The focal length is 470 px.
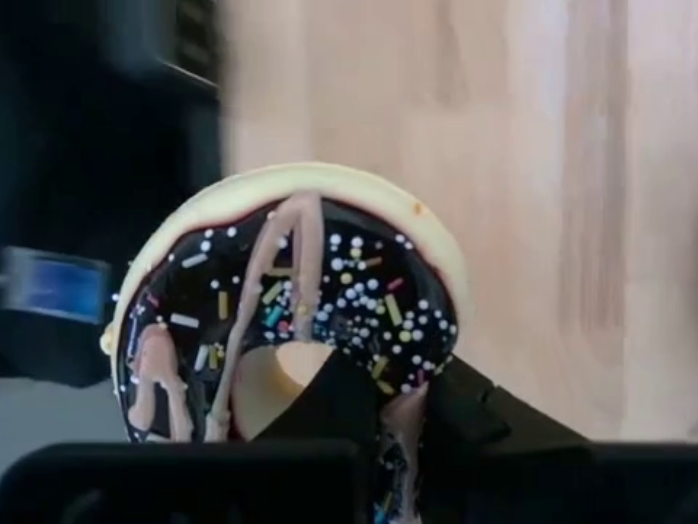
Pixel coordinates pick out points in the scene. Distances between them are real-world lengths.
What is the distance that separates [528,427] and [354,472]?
0.036 metres

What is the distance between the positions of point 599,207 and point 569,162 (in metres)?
0.021

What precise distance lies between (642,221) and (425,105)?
0.321 feet

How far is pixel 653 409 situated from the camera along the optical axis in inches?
7.45

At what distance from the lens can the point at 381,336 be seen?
79 millimetres

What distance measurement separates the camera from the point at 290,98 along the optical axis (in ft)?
0.722

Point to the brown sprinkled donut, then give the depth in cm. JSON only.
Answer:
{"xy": [294, 315], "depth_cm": 7.9}

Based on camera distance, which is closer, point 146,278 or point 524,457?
point 524,457

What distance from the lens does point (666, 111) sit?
0.178 m

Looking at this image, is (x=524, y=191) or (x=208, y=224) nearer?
(x=208, y=224)

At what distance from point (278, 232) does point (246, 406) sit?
0.033m

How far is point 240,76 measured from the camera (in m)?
0.226

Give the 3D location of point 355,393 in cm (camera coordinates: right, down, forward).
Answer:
(0.1, 2.0, 7.2)

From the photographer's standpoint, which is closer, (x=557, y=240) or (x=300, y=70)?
(x=557, y=240)

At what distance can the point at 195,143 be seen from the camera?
0.238 m

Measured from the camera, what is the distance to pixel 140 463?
0.035 meters

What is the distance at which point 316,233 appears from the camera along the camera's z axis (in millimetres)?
77

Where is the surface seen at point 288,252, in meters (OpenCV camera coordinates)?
(-0.010, -0.002, 0.078)
